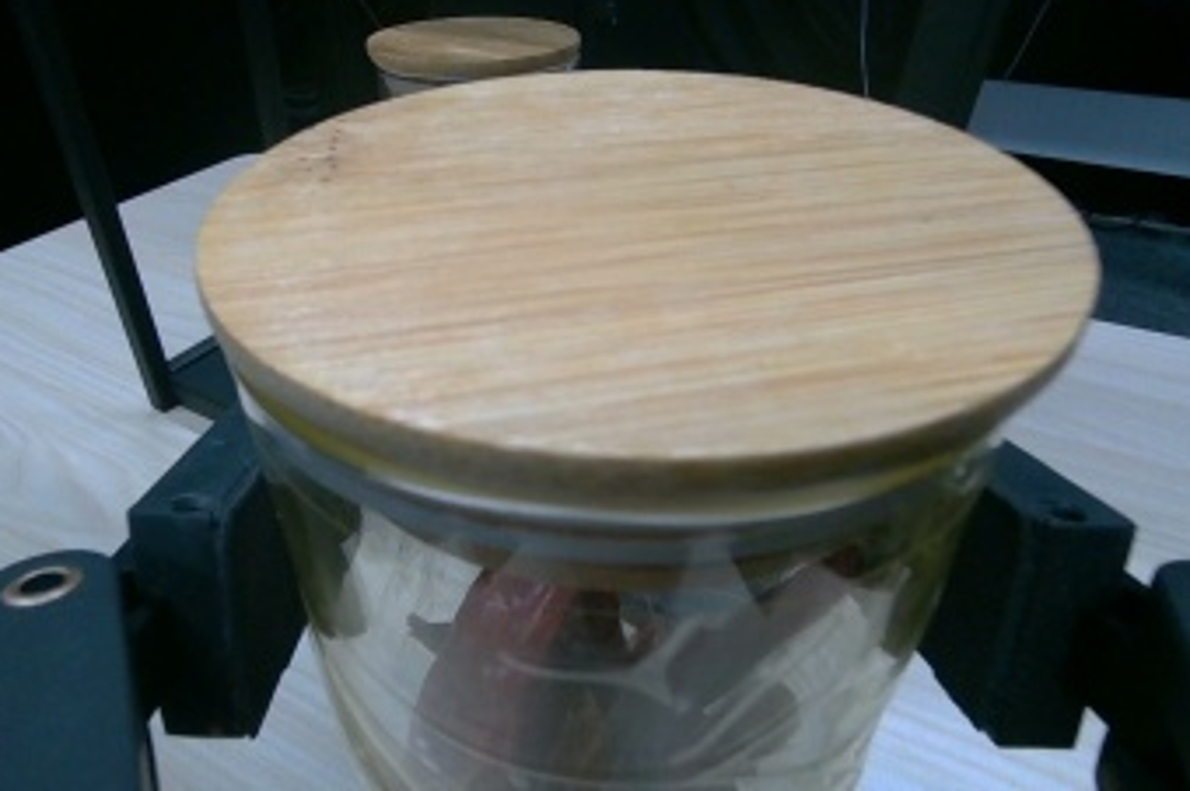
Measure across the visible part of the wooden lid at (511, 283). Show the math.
Actual size ≈ 6.3 cm
Edge pixels: (199, 268), (1087, 313)
Size in the image = √((1087 − 199)² + (313 − 268)²) = 889 px
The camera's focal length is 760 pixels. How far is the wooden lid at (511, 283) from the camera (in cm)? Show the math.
Depth = focal length × actual size / size in the image = 760 × 6.3 / 889 = 5.4 cm
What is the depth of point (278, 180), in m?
0.069
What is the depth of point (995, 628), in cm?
6.9
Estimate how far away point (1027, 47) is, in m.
1.664
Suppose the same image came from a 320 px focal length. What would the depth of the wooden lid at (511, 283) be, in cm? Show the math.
Depth = focal length × actual size / size in the image = 320 × 6.3 / 889 = 2.3 cm
